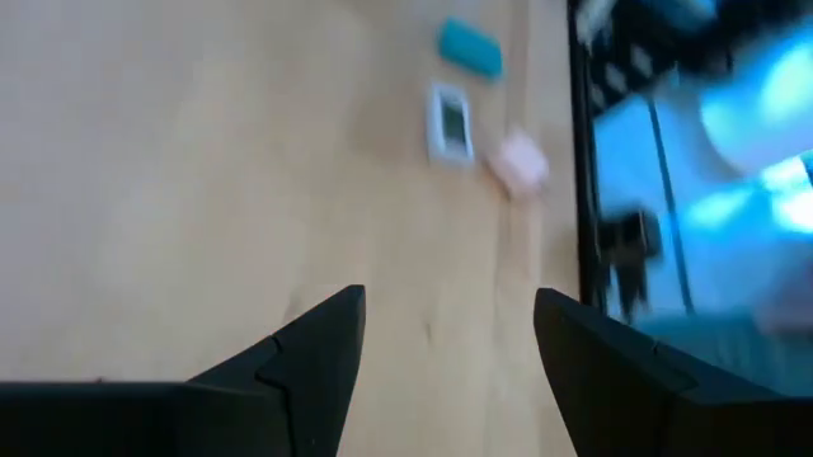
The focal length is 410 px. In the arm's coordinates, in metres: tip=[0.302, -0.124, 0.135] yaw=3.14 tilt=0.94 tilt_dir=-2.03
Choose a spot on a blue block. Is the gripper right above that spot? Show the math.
Blue block: pixel (466, 48)
Where the gripper would land: (294, 371)
Gap right in the image ≈ 0.116 m
Gap up in the image ≈ 0.285 m
Image right, in the arm's axes = (cos(yaw), sin(yaw)) = (cos(3.14), sin(3.14)) = (-1.000, 0.002)
Image up, in the arm's axes = (-sin(yaw), cos(yaw)) = (-0.002, -1.000)
Move = gap right * image right + gap up * image up = 0.116 * (-1.000, 0.002) + 0.285 * (-0.002, -1.000) = (-0.117, -0.285) m
Target = tip + move = (0.302, -0.124) + (-0.117, -0.285) = (0.185, -0.409) m
Distance to move = sqrt((-0.117)^2 + (-0.285)^2) = 0.308 m
Lined up (within 0.02 m)? 0.308 >= 0.02, so no
